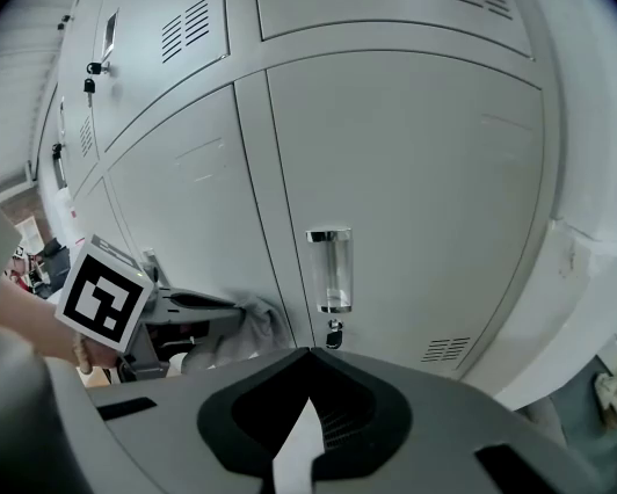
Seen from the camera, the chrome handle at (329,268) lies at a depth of 183 millimeters.
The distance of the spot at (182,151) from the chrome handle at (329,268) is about 205 millimeters.
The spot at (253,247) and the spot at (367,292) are 138 millimeters apart.
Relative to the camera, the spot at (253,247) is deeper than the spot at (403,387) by 138 millimeters.
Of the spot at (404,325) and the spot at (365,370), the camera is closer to the spot at (365,370).
